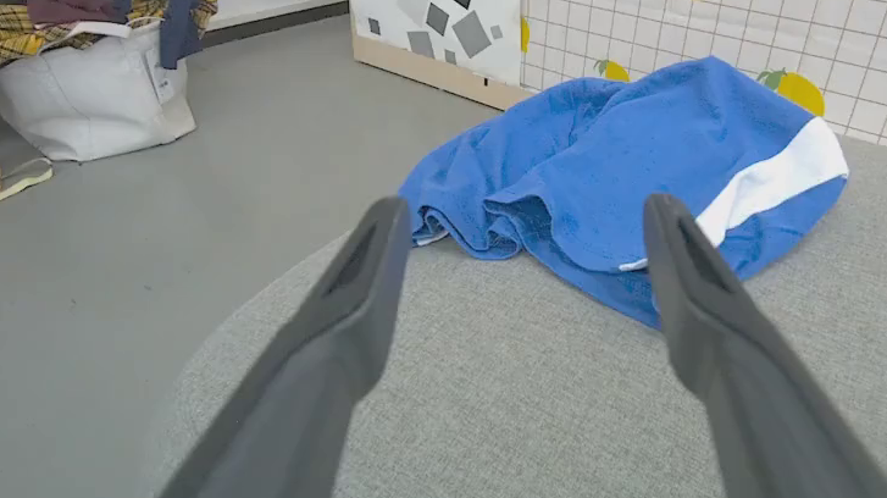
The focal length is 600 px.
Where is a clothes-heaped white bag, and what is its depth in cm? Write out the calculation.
Pixel: (92, 101)
Opposite edges: (14, 128), (185, 71)
Size in pixels = sqrt((185 - 14)**2 + (128 - 71)**2) = 180 px
True size ~ 34.4 cm
Distance = focal length * true size / size in pixels = 600 * 34.4 / 180 = 114.7 cm
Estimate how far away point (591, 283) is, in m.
0.317
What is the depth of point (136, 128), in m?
1.192
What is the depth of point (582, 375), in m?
0.274
